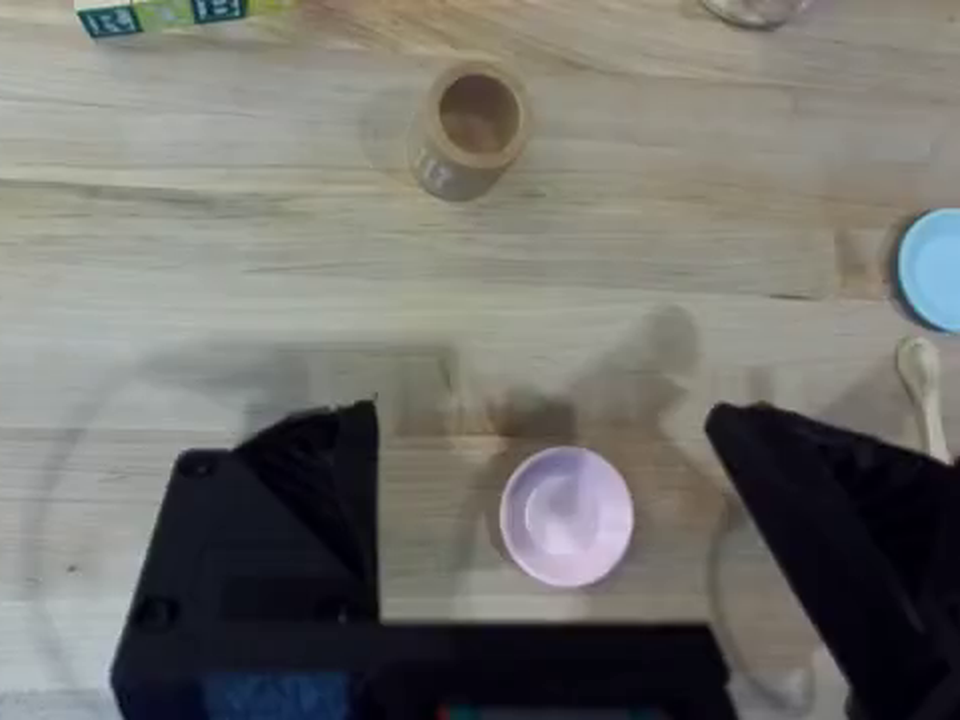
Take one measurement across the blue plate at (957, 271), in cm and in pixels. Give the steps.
True span ≈ 8.0 cm
Edge pixels: (953, 209), (953, 333)
Apparent span = 333 − 209 = 124 px
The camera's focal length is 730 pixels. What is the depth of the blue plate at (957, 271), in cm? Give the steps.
Depth = focal length × true span / apparent span = 730 × 8.0 / 124 = 47.1 cm
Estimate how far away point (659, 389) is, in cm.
44.3
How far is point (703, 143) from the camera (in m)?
0.459
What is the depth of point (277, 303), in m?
0.420
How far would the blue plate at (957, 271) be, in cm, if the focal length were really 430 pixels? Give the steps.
Depth = focal length × true span / apparent span = 430 × 8.0 / 124 = 27.7 cm
